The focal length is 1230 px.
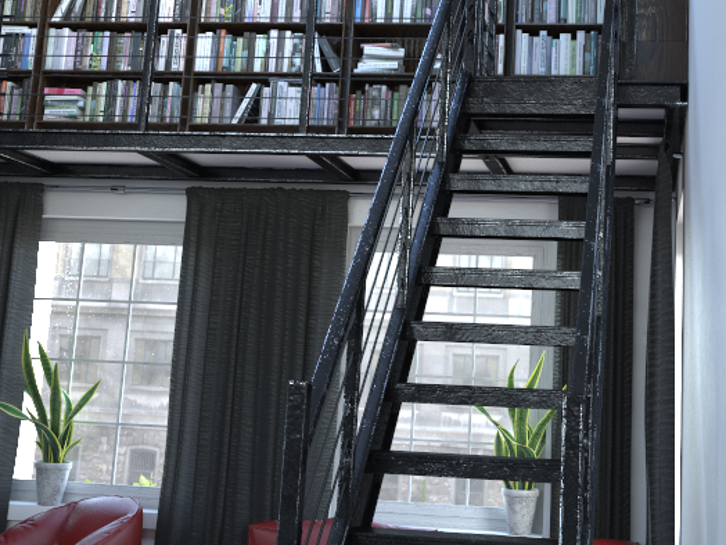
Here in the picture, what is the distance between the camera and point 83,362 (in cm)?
732

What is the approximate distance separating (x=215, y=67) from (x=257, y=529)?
8.14ft

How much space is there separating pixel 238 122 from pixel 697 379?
3.98 metres

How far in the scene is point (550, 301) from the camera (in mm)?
6609

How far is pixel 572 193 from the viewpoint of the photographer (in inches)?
164

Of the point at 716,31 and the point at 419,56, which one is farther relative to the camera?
the point at 419,56

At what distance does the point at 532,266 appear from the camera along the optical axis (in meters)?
6.78

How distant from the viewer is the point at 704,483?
9.67 feet

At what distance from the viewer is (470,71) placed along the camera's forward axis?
4619 mm

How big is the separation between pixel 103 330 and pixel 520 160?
2679 mm

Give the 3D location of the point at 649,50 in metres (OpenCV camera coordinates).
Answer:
(1.10, -0.85, 4.61)

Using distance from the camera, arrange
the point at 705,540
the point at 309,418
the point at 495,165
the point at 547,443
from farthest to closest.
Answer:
1. the point at 547,443
2. the point at 495,165
3. the point at 705,540
4. the point at 309,418

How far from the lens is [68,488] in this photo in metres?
7.24

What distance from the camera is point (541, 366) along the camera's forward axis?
624cm

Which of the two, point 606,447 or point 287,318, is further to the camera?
point 287,318

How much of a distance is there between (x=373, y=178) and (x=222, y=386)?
140cm

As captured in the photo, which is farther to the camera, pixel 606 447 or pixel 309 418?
pixel 606 447

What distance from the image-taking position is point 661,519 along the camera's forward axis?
479 centimetres

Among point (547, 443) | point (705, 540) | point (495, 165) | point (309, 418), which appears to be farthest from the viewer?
point (547, 443)

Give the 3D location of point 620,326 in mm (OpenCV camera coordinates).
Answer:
(1340, 284, 6386)

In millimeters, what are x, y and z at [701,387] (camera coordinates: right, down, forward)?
(871, 297, 3147)

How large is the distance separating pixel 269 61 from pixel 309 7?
31.0 inches

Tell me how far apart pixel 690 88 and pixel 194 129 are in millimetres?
3410
